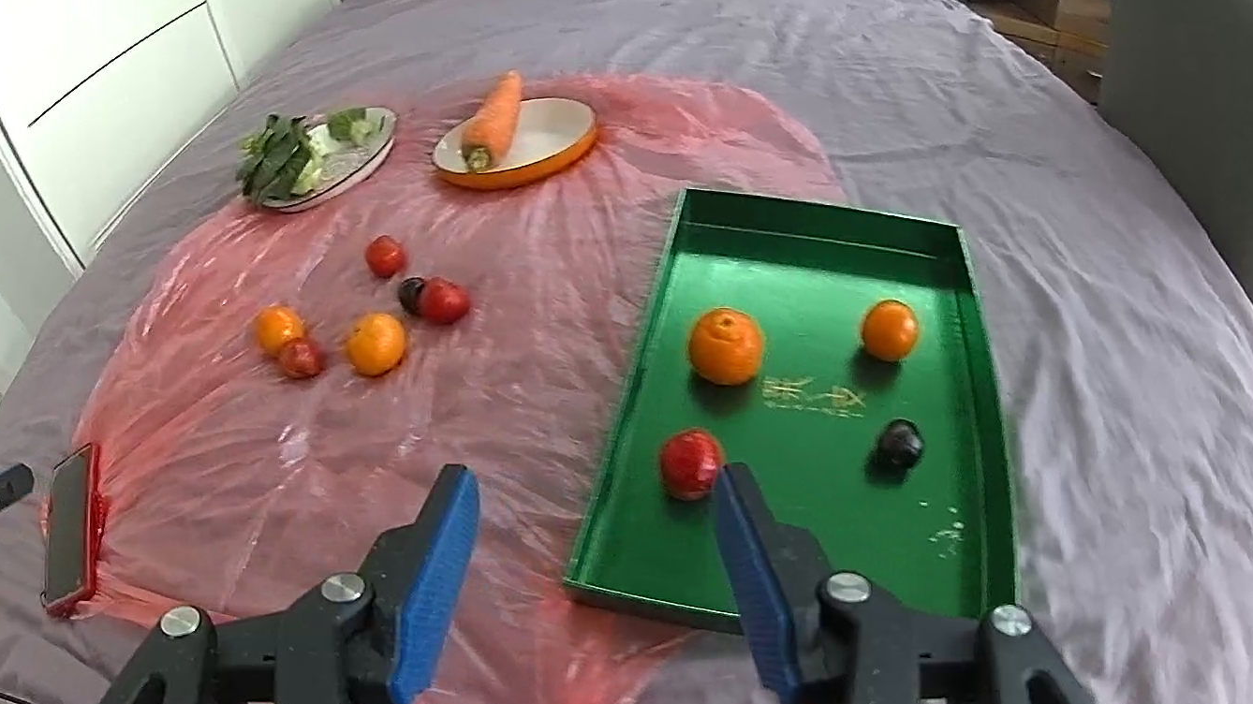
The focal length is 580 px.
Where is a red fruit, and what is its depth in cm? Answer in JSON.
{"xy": [689, 463], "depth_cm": 27.8}
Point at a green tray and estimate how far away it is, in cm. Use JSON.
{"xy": [976, 355], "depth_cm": 31.0}
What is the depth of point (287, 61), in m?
0.967
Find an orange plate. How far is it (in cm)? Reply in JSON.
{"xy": [560, 159], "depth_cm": 52.1}
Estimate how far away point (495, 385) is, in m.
0.359
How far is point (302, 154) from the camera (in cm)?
55.8
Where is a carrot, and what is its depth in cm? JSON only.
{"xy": [492, 121], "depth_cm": 53.8}
